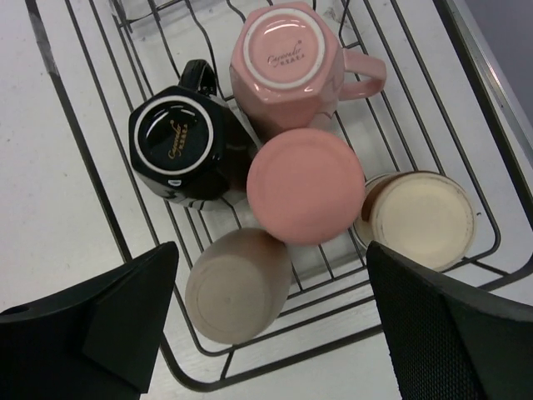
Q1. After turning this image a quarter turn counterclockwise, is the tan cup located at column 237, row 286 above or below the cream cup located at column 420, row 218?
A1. below

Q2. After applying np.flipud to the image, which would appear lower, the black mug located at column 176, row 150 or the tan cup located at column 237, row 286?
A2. the black mug

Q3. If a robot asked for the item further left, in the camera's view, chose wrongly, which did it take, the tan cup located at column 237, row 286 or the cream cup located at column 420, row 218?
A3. the cream cup

